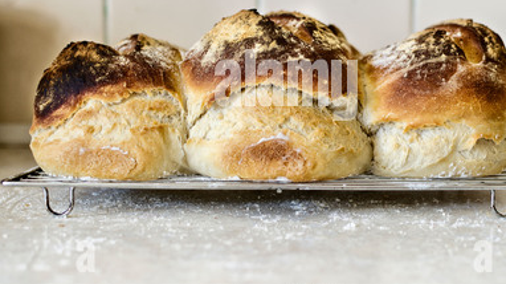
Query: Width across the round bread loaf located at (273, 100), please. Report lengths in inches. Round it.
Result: About 5 in, judging by the image.
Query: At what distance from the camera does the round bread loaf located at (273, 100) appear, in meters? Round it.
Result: I'd estimate 0.67 m.
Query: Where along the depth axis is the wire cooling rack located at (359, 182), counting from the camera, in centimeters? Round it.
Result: Somewhere near 66 cm.
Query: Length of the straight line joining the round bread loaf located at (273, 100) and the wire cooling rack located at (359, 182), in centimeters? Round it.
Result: The distance is about 9 cm.
